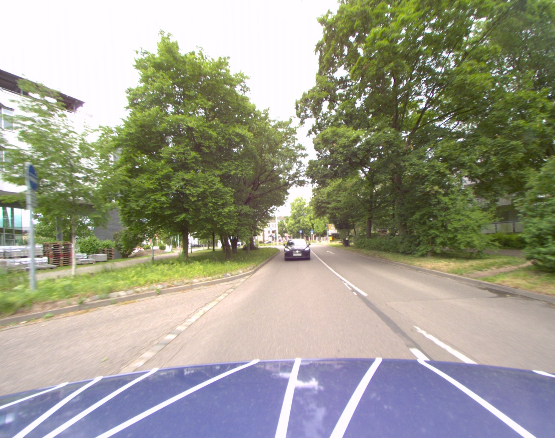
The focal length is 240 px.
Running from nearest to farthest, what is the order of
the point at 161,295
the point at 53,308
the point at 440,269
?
the point at 53,308 → the point at 161,295 → the point at 440,269

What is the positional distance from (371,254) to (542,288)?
12102mm

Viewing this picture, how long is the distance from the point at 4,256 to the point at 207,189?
14.9 metres

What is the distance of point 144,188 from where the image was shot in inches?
394

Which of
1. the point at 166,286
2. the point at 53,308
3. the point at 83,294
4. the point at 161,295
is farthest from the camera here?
the point at 166,286

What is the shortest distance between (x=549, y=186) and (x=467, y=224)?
10.7 feet

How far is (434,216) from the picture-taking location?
10014mm

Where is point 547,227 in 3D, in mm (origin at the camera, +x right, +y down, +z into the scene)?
(7037, 201, 5574)

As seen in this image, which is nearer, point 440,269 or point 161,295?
point 161,295

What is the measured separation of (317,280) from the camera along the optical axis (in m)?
9.11

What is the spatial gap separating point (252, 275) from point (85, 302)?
595 cm

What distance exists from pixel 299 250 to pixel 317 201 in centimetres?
1625

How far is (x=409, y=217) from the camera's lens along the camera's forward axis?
13597 mm

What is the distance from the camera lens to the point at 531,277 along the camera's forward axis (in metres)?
6.31

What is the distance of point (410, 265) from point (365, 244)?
32.9ft

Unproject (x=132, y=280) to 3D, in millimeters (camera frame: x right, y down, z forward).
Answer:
(-4311, 1876, 7491)

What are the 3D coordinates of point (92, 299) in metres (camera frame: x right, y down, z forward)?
(-4.28, 1.91, 5.87)

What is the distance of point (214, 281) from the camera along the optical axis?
8.44 meters

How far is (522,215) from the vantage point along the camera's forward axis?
6833mm

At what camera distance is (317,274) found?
10562 mm

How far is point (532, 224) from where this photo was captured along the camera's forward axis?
6.18m

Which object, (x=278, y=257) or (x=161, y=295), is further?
(x=278, y=257)

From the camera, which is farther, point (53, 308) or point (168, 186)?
point (168, 186)
